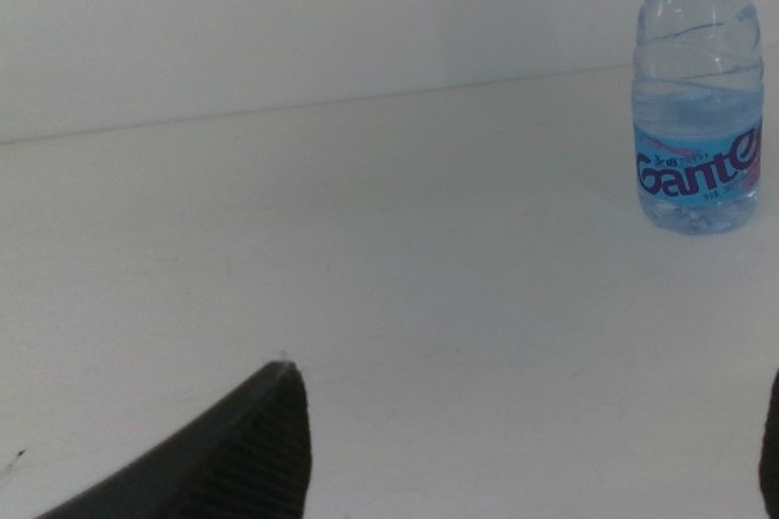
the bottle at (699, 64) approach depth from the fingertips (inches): 10.5
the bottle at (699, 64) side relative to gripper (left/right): right
